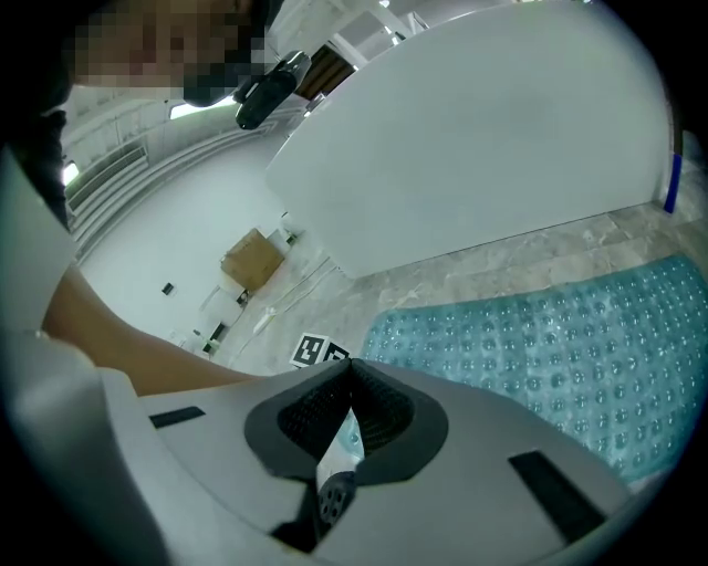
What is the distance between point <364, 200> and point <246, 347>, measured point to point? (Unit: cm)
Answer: ~131.8 cm.
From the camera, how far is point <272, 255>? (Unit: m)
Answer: ~2.342 m.
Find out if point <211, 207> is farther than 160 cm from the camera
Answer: Yes.
